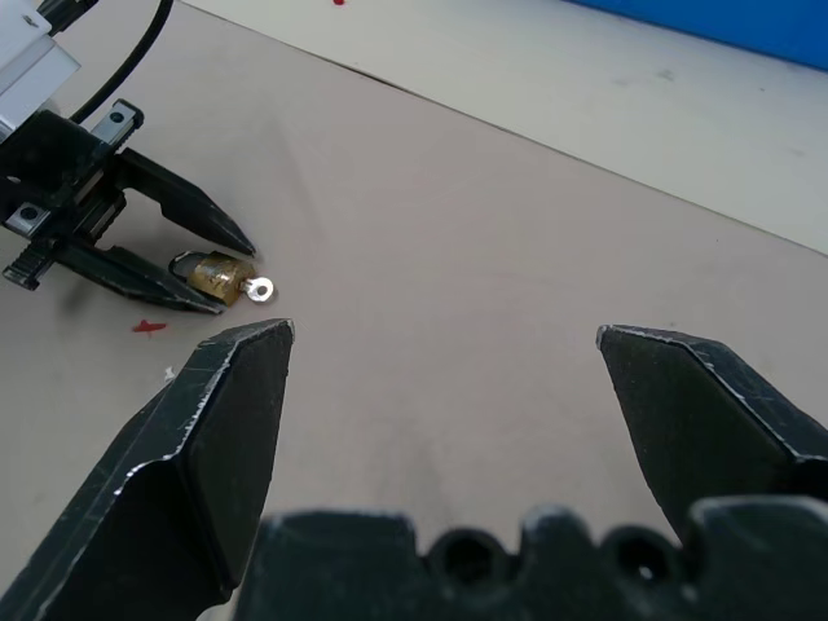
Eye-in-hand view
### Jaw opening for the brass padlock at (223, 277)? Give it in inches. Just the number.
0.8

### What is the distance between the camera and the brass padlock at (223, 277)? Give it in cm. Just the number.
22.8

